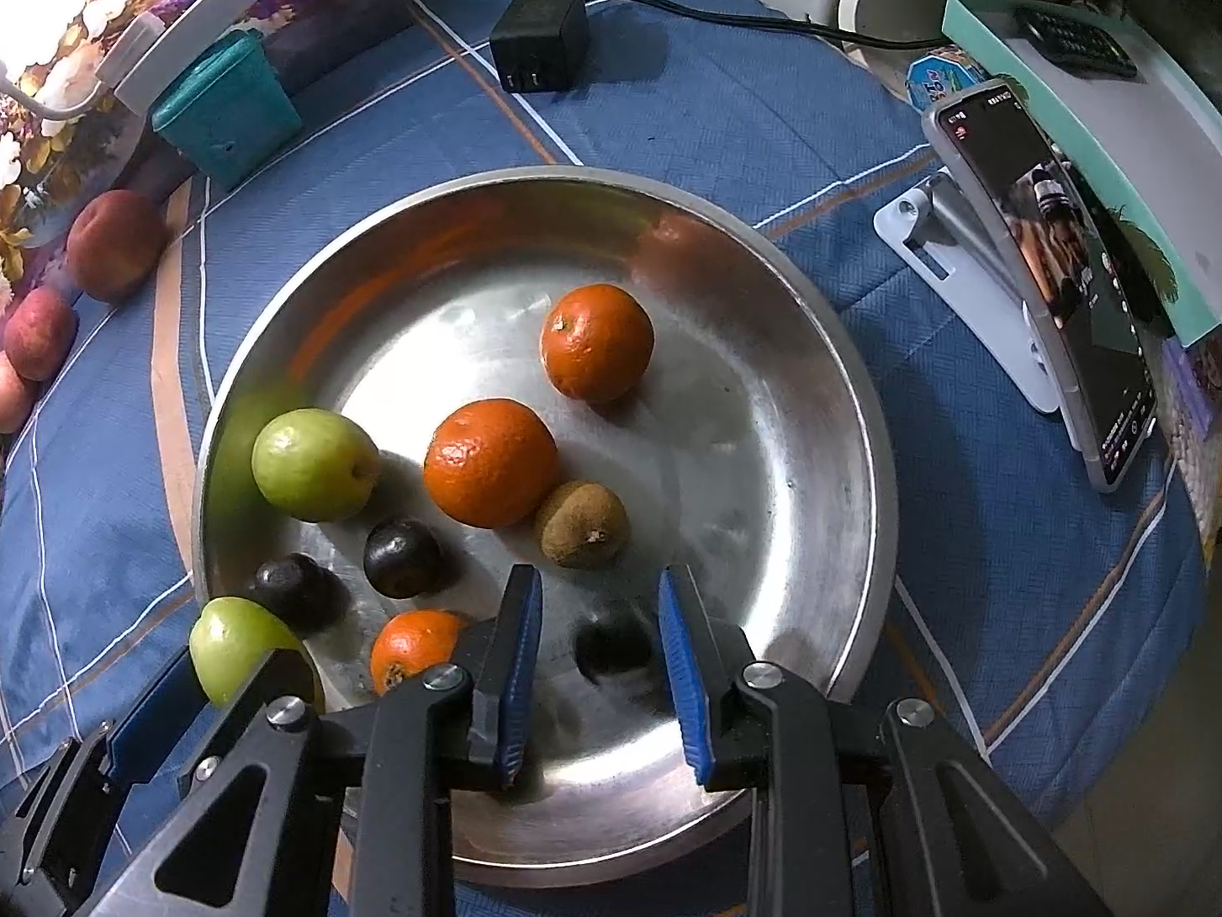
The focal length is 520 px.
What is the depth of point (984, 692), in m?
0.129
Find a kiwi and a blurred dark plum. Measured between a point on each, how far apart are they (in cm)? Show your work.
Kiwi: pixel (584, 524), depth ~ 14.1 cm
Blurred dark plum: pixel (613, 646), depth ~ 15.3 cm
Difference in the image plane ~ 4.2 cm
Depth difference = 15.3 - 14.1 = 1.2 cm
Distance = sqrt(difference in the image plane**2 + depth difference**2) = sqrt(4.2**2 + 1.2**2) = 4.4 cm
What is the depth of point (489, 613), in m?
0.161
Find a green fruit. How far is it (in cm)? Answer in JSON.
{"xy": [313, 463], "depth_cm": 14.3}
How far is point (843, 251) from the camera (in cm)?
18.0
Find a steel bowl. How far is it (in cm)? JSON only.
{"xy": [809, 392], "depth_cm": 14.7}
